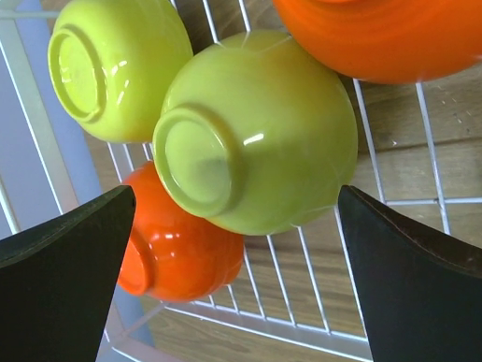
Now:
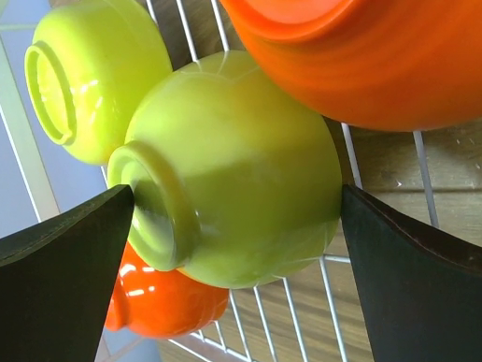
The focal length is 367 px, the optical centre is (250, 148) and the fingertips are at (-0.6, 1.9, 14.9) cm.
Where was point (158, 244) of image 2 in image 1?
[205, 195]
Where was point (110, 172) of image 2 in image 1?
[155, 137]
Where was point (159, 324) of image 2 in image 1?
[178, 287]
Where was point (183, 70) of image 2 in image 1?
[209, 49]
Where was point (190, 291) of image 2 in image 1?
[207, 254]
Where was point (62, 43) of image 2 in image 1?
[93, 25]
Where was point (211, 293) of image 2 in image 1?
[224, 257]
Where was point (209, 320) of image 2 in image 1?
[221, 284]
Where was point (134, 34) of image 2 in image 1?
[158, 17]
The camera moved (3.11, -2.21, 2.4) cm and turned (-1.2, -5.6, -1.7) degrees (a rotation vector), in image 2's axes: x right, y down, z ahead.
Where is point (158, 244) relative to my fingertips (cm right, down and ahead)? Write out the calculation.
Match in image 1: (205, 195)
Lens distortion: small
Corrected for the turn = (205, 195) rotated by (1.2, 5.6, 1.7) degrees = (240, 186)
Parallax in x = 240 - 158 = 82 px
Pixels from centre = 240 - 250 = -10 px
Depth = (focal length * move right - pixels from centre * move ahead) / parallax = (367 * 3.11 - (-10) * 2.4) / 82 = (1141.37 - (-24)) / 82 = 1165.37 / 82 = 14.2 cm
Right of the camera = (x - centre x) * depth / focal length = (158 - 250) * 14.2 / 367 = -3.6 cm
Down from the camera = (y - centre y) * depth / focal length = (244 - 148) * 14.2 / 367 = 3.7 cm
From the fingertips = (right, down, depth) - fingertips = (-3.6, 3.7, 14.2) - (-0.6, 1.9, 14.9) = (-3.0, 1.8, -0.7) cm
Between the fingers? maybe
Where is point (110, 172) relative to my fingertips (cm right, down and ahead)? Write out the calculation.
Match in image 1: (155, 137)
Lens distortion: small
Corrected for the turn = (155, 137) rotated by (1.2, 5.6, 1.7) degrees = (193, 127)
Parallax in x = 193 - 110 = 83 px
Pixels from centre = 193 - 250 = -57 px
Depth = (focal length * move right - pixels from centre * move ahead) / parallax = (367 * 3.11 - (-57) * 2.4) / 83 = (1141.37 - (-136.8)) / 83 = 1278.17 / 83 = 15.4 cm
Right of the camera = (x - centre x) * depth / focal length = (110 - 250) * 15.4 / 367 = -5.9 cm
Down from the camera = (y - centre y) * depth / focal length = (172 - 148) * 15.4 / 367 = 1.0 cm
From the fingertips = (right, down, depth) - fingertips = (-5.9, 1.0, 15.4) - (-0.6, 1.9, 14.9) = (-5.3, -0.9, 0.5) cm
Between the fingers? no
